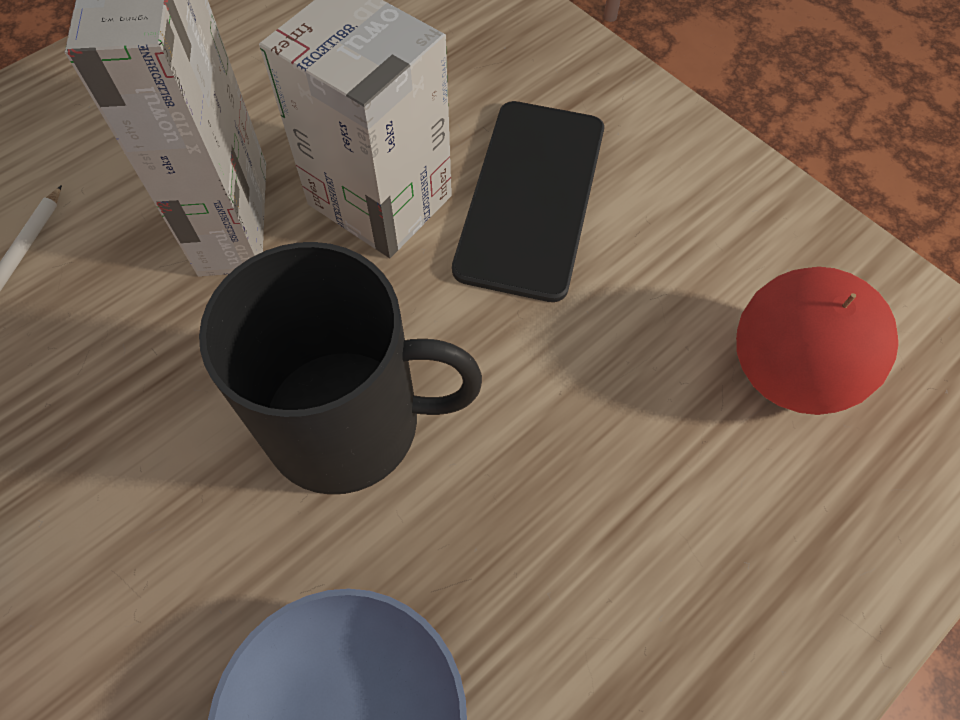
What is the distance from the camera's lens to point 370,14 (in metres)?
0.392

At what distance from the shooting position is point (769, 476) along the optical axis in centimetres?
41.8

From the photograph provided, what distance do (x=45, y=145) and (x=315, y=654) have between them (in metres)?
0.398

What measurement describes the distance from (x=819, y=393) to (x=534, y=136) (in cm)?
25.7

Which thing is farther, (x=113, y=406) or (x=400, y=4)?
(x=400, y=4)

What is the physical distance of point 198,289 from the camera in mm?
469

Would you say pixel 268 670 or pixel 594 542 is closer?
pixel 268 670

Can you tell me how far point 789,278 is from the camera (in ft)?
1.317

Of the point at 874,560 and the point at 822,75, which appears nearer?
the point at 874,560

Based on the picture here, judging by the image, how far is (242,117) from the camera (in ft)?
1.494

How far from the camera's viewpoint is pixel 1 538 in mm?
398

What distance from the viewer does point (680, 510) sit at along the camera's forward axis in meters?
0.409

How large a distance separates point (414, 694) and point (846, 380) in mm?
266

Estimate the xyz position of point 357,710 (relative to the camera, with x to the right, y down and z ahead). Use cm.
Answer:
(-5.9, 16.8, 35.9)

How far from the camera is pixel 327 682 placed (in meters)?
0.364

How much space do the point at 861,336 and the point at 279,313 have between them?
29.6cm

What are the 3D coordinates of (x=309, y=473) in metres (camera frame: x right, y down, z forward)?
(-0.087, 0.058, 0.379)
